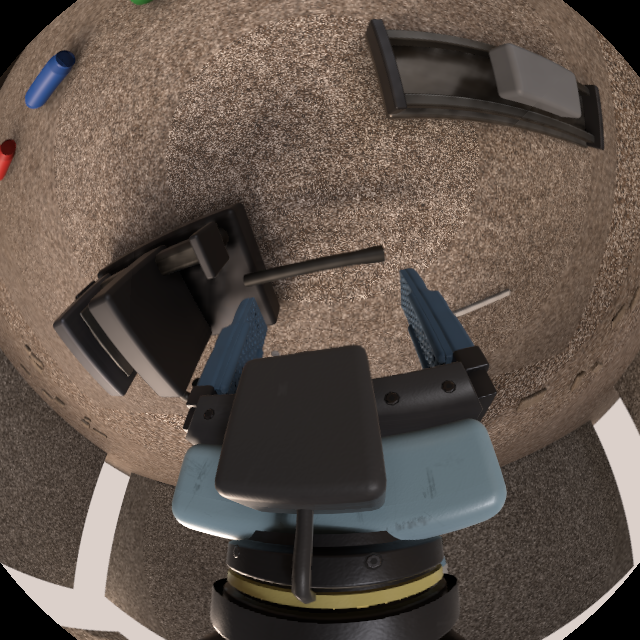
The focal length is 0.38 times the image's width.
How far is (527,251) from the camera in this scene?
30.7 centimetres

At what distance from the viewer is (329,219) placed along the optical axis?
303 millimetres

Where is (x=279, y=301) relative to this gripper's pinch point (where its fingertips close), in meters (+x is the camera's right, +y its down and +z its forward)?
(-0.071, -0.017, 0.227)

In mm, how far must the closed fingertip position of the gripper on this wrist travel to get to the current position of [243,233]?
178

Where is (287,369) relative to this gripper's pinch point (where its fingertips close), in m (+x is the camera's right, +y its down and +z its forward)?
(-0.013, 0.024, -0.104)

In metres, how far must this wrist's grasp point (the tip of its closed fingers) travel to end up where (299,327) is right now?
0.265

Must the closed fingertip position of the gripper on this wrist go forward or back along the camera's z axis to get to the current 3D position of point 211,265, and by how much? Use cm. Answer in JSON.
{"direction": "forward", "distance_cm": 6.1}

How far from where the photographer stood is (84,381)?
0.608 meters

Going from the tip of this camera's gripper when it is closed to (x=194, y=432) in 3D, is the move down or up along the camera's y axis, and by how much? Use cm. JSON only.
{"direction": "down", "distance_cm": 5.1}

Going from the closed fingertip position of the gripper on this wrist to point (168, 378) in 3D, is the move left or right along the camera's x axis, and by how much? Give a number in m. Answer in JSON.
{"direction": "left", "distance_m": 0.183}

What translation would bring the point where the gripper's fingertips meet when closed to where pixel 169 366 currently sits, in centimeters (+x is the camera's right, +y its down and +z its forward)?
(-18.4, 6.8, 8.7)

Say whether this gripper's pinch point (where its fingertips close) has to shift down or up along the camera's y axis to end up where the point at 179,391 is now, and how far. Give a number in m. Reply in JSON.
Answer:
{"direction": "down", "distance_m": 0.101}

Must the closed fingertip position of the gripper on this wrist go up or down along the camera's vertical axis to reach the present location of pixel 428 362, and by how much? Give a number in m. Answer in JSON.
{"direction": "down", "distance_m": 0.033}

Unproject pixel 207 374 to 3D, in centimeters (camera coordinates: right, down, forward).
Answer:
(-5.3, 2.6, 10.4)

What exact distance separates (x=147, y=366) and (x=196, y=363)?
0.266 feet

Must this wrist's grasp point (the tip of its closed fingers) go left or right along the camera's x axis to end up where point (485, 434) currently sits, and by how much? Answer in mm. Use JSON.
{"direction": "right", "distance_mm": 38}

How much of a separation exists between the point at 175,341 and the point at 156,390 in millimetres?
71

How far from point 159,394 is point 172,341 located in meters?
0.076

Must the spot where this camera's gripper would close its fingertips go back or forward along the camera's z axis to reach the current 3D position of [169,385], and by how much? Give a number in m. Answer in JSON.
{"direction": "forward", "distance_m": 0.085}

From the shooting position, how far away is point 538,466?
123.0 centimetres
